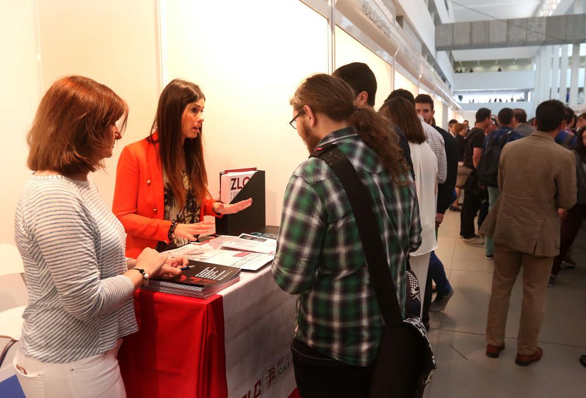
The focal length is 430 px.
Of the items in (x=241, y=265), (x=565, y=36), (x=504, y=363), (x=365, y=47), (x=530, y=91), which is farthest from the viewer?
(x=530, y=91)

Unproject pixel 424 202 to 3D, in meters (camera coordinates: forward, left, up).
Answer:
(2.48, -0.75, -0.02)

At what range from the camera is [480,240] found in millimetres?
5852

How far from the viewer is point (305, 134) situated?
1.29 meters

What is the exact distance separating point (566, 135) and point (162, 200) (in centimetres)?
481

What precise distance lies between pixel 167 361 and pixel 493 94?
101 ft

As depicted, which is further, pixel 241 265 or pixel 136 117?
pixel 136 117

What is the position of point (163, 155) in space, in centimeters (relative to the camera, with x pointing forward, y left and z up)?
(187, 56, 19)

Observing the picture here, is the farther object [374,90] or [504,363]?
[504,363]

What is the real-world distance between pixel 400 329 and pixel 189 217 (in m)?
1.19

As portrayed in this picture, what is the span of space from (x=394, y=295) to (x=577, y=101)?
49.7 ft

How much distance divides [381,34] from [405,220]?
16.6 ft

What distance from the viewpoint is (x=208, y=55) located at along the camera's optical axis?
2.62 meters

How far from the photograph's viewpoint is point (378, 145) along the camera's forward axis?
1204mm

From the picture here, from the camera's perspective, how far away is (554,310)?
3576 millimetres

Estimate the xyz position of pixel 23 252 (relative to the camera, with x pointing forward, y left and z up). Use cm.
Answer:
(103, 64, -13)

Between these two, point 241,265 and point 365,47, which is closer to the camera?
point 241,265

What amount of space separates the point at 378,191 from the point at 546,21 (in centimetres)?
1454

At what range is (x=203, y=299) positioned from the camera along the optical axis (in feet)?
4.10

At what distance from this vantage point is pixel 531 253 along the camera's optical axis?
2.56 m

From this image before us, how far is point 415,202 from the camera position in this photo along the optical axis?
4.59ft

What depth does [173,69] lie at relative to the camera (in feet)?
7.79

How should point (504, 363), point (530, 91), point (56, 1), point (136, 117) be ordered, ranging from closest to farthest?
point (56, 1)
point (136, 117)
point (504, 363)
point (530, 91)
